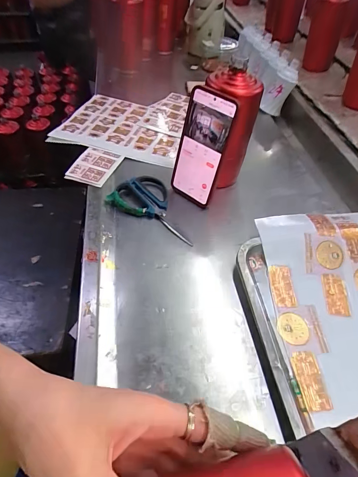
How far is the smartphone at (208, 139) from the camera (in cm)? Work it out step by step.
Edge pixels: (217, 92), (184, 197)
True size across the line of sight: about 16.9 cm
Size in the image = sqrt((217 - 184)^2 + (197 - 92)^2) = 110 px
Focal length: about 310 px
Depth = focal length * true size / size in the image = 310 * 16.9 / 110 = 47.6 cm
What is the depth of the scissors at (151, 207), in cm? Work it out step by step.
Edge pixels: (105, 201), (192, 244)
True size across the line of sight: about 15.5 cm
Size in the image = sqrt((192 - 105)^2 + (244 - 201)^2) = 97 px
Depth = focal length * true size / size in the image = 310 * 15.5 / 97 = 49.5 cm
